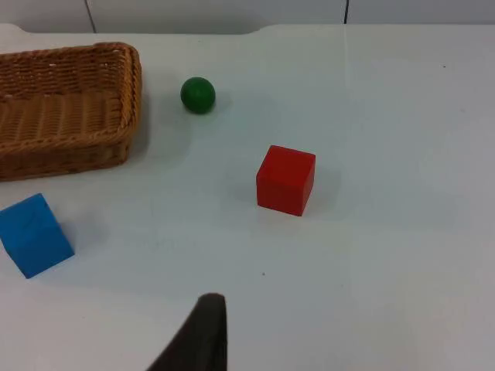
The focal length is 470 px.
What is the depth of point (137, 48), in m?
0.70
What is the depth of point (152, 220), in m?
0.49
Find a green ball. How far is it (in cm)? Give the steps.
Pixel: (198, 90)
Endpoints: (182, 87), (213, 103)
Size in the image = sqrt((213 - 182)**2 + (103 - 87)**2) = 35 px
Real size ~ 4.3 cm
Depth = focal length * real size / size in the image = 470 * 4.3 / 35 = 57.7 cm
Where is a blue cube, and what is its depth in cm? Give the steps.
Pixel: (36, 245)
Endpoints: (14, 204), (48, 267)
Size in the image = sqrt((48 - 14)**2 + (267 - 204)**2) = 72 px
Real size ~ 6.8 cm
Depth = focal length * real size / size in the image = 470 * 6.8 / 72 = 44.4 cm
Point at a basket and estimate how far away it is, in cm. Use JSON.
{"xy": [71, 100], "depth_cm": 60.7}
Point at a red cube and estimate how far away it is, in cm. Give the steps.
Pixel: (286, 174)
Endpoints: (277, 209), (292, 149)
Size in the image = sqrt((292 - 277)**2 + (209 - 149)**2) = 62 px
Real size ~ 6.4 cm
Depth = focal length * real size / size in the image = 470 * 6.4 / 62 = 48.5 cm
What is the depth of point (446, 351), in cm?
39.2
